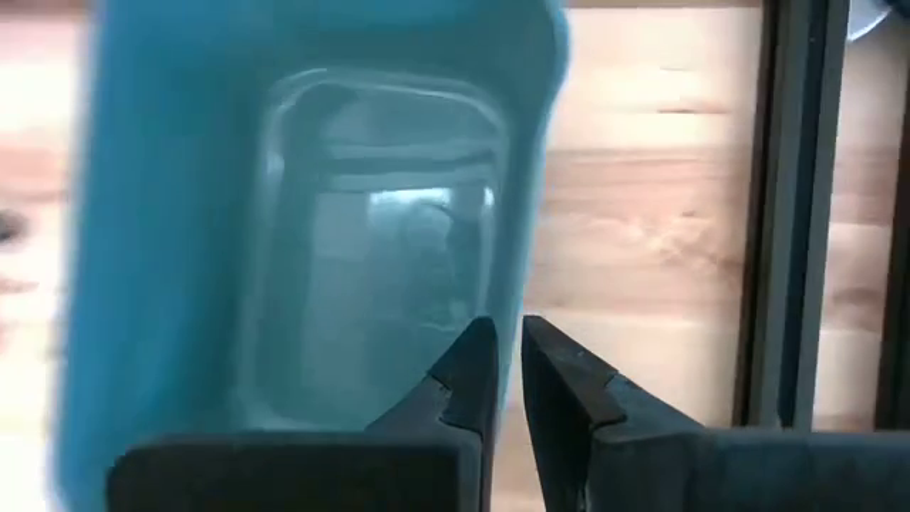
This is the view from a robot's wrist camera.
**The gripper must shift which way to line up with the black frame rail @ (804, 30), left or right? Use a full sentence.**
The lateral correction needed for the black frame rail @ (804, 30) is to the right.

**Along the line the hand is pointing, how far ahead of the fingertips does the black frame rail @ (804, 30) lie? Use a full sentence.**
The gripper's remaining advance to be level with the black frame rail @ (804, 30) is 0.101m.

